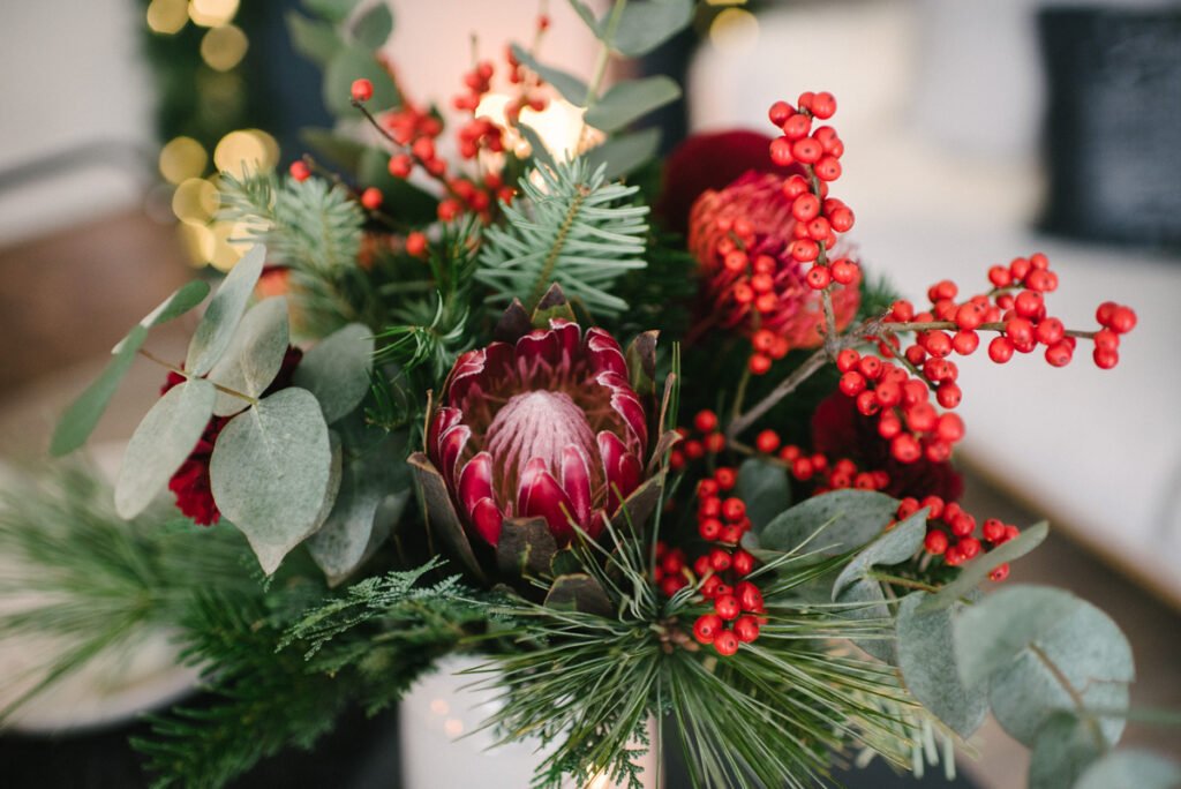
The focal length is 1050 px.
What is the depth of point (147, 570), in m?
0.45
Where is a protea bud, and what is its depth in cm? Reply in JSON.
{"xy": [540, 433], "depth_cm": 33.0}
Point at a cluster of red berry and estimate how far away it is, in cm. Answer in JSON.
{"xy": [814, 186], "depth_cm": 31.8}
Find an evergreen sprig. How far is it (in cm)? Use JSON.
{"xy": [566, 239], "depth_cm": 35.6}
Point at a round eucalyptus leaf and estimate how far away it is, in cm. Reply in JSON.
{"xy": [273, 473], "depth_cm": 30.7}
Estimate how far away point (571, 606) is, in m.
0.33
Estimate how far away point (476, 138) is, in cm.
41.8
